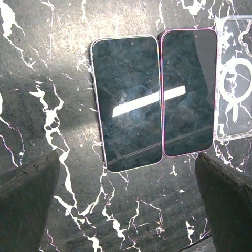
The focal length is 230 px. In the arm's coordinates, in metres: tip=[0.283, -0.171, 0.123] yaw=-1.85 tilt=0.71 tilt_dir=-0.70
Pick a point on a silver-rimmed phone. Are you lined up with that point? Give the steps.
Silver-rimmed phone: pixel (127, 102)
Spot straight below the gripper: (97, 122)
Error right in the picture ≈ 0.033 m
Error up in the picture ≈ 0.021 m
Picture right, in the arm's axes = (cos(yaw), sin(yaw)) = (cos(-1.85), sin(-1.85)) = (-0.276, -0.961)
Picture up, in the arm's axes = (-sin(yaw), cos(yaw)) = (0.961, -0.276)
Move = error right · picture right + error up · picture up = 0.033 · (-0.276, -0.961) + 0.021 · (0.961, -0.276) = (0.011, -0.038) m
New position = tip + move = (0.283, -0.171) + (0.011, -0.038) = (0.294, -0.209) m
Distance to move = √(0.011² + (-0.038)²) = 0.040 m
Lined up (within 0.02 m)? 0.040 ≥ 0.02, so no
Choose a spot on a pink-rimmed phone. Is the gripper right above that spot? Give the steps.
Pink-rimmed phone: pixel (188, 92)
Spot straight below the gripper: (97, 122)
Error right in the picture ≈ 0.108 m
Error up in the picture ≈ 0.030 m
Picture right, in the arm's axes = (cos(yaw), sin(yaw)) = (cos(-1.85), sin(-1.85)) = (-0.276, -0.961)
Picture up, in the arm's axes = (-sin(yaw), cos(yaw)) = (0.961, -0.276)
Move = error right · picture right + error up · picture up = 0.108 · (-0.276, -0.961) + 0.030 · (0.961, -0.276) = (-0.001, -0.112) m
New position = tip + move = (0.283, -0.171) + (-0.001, -0.112) = (0.282, -0.283) m
Distance to move = √((-0.001)² + (-0.112)²) = 0.112 m
Lined up (within 0.02 m)? 0.112 ≥ 0.02, so no
